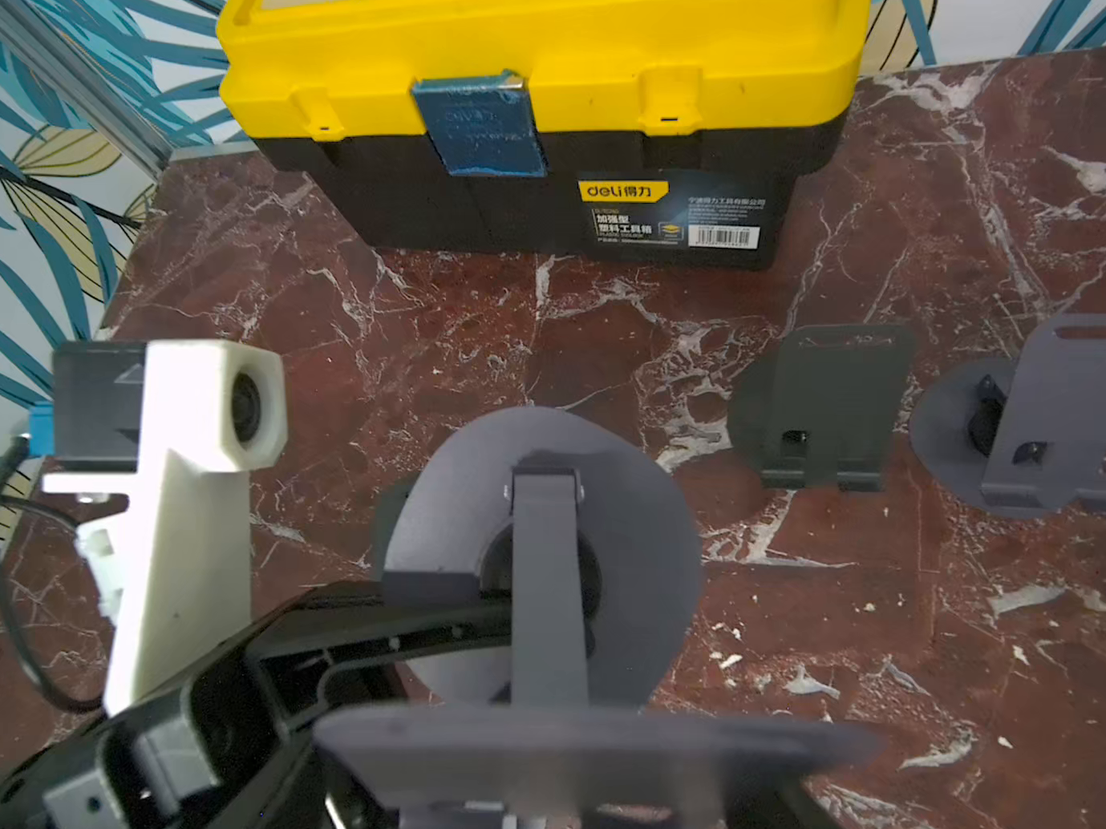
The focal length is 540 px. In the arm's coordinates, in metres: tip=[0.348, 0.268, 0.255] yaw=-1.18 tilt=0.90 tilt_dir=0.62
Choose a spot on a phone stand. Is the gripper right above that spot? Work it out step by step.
Phone stand: pixel (542, 512)
Going straight down, the gripper lands at: (632, 722)
Gap right in the picture ≈ 0.000 m
Gap up in the picture ≈ 0.048 m
Picture right, in the arm's axes = (cos(yaw), sin(yaw)) = (cos(-1.18), sin(-1.18)) = (0.381, -0.925)
Picture up, in the arm's axes = (-sin(yaw), cos(yaw)) = (0.925, 0.381)
Move = gap right · picture right + gap up · picture up = 0.000 · (0.381, -0.925) + 0.048 · (0.925, 0.381) = (0.044, 0.018) m
Goal = tip + move = (0.348, 0.268) + (0.044, 0.018) = (0.392, 0.286) m
Distance to move = √(0.044² + 0.018²) = 0.048 m
Lined up (within 0.02 m)? 0.048 ≥ 0.02, so no
